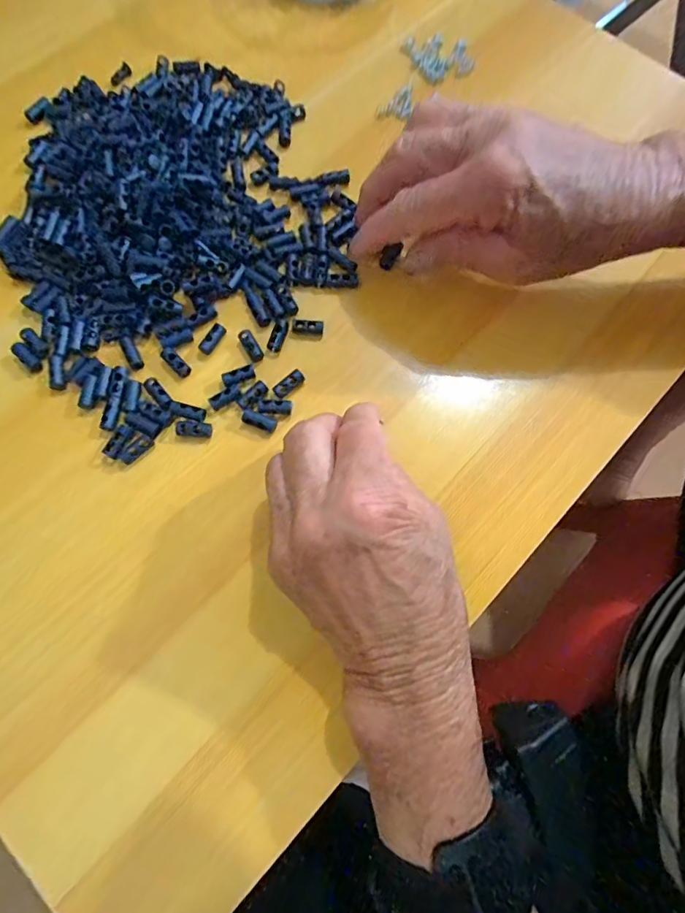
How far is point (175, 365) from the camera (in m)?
0.256
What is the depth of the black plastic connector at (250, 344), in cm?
26.1
